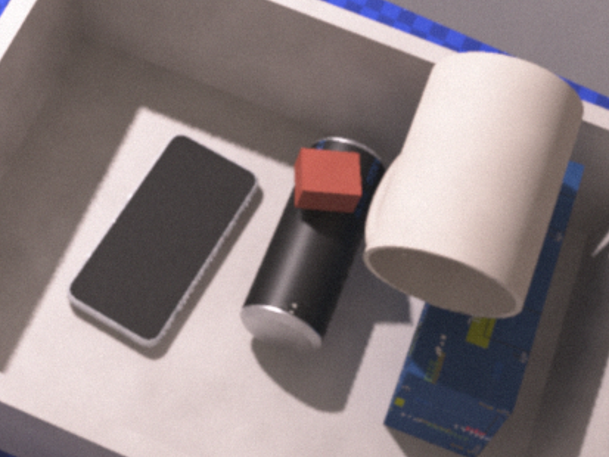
**Estimate how far the phone at pixel (162, 239) lies from the can at pixel (308, 263) in the physical scene. I need it in cm.**
10.1

**Answer this for the image: the surface at (564, 167) closer to the camera than the phone at pixel (162, 239)? Answer yes or no.**
yes

**Depth check: is the surface at (121, 299) in front of the surface at (409, 243) from the camera's point of view? Answer yes or no.**
no

**Measure the surface at (339, 391) to the surface at (564, 167), straight line. I need it in cm.**
20.3

